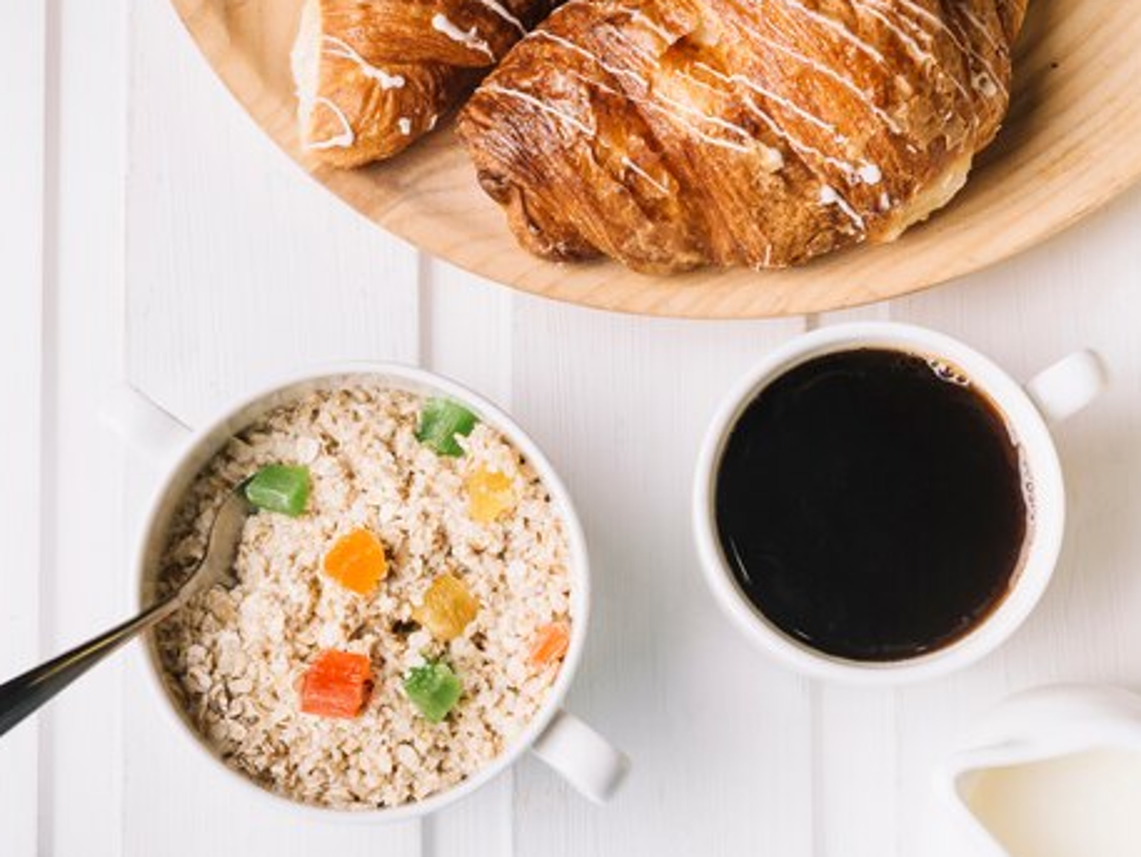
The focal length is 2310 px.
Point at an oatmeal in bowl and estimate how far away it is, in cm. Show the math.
Pixel: (373, 598)
Edges: (248, 408), (493, 773)
Size in the image = sqrt((493 - 248)^2 + (773 - 408)^2) = 440 px
Real size ≈ 10.9 cm
Distance from the camera = focal length * real size / size in the image = 2310 * 10.9 / 440 = 57.2 cm
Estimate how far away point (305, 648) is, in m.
0.573
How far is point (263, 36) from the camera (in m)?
0.580
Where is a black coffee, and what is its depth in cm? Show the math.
Pixel: (872, 503)
Edges: (760, 393), (984, 615)
Size in the image = sqrt((984 - 760)^2 + (615 - 393)^2) = 315 px
Real size ≈ 7.9 cm
Distance from the camera = focal length * real size / size in the image = 2310 * 7.9 / 315 = 57.9 cm
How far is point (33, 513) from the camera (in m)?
0.626
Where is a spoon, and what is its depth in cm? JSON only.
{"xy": [41, 680], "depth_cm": 52.3}
